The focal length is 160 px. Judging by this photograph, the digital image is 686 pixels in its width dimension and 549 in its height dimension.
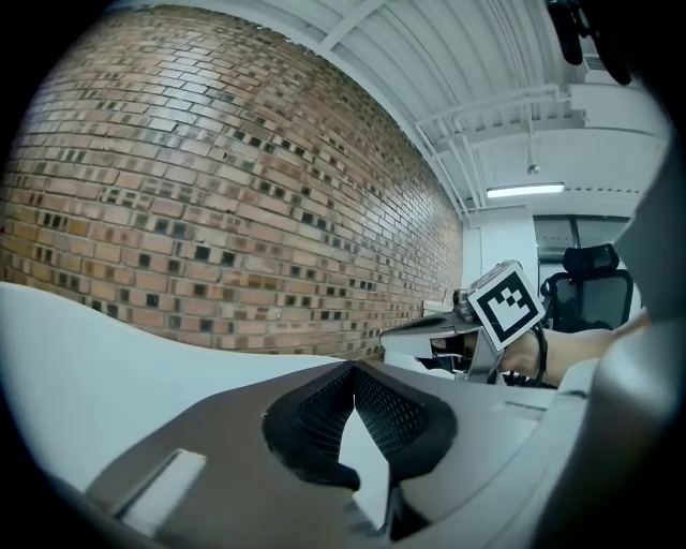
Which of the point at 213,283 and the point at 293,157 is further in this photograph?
the point at 293,157

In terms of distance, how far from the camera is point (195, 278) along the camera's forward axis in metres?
0.411

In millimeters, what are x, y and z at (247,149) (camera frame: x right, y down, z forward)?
(-378, -484, 471)

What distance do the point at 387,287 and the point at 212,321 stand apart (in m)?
0.952

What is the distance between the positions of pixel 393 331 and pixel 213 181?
0.687 meters

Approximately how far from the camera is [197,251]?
0.411 meters

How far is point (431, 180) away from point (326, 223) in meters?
1.677

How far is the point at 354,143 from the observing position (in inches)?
32.17

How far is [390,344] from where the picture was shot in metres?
0.204

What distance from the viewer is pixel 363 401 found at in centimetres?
8.6

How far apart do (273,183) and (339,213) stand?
1.099 feet

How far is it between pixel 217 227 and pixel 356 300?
71.5cm

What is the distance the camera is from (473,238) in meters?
2.583

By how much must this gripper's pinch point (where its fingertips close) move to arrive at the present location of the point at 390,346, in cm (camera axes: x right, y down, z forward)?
(5.3, 4.4, 9.4)

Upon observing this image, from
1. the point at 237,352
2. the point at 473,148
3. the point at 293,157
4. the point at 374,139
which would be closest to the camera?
the point at 237,352

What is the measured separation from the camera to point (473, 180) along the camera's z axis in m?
1.886

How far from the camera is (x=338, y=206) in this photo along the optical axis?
76.4cm

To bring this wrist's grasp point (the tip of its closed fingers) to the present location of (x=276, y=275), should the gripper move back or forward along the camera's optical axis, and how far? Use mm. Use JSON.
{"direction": "forward", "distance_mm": 481}

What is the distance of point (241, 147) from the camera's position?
45.6 centimetres

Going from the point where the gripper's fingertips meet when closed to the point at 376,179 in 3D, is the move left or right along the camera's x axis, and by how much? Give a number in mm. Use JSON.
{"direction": "right", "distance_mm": 196}

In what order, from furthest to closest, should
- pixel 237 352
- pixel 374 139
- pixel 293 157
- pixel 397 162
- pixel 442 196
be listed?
pixel 442 196 > pixel 397 162 > pixel 374 139 > pixel 293 157 > pixel 237 352

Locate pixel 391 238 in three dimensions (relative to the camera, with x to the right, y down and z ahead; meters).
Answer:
(0.317, -0.251, 1.067)

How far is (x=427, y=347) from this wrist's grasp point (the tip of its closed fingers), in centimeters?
10.9

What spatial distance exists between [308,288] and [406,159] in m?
1.436

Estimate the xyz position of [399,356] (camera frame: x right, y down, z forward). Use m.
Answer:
(0.319, 0.483, 0.874)

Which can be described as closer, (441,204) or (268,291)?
(268,291)
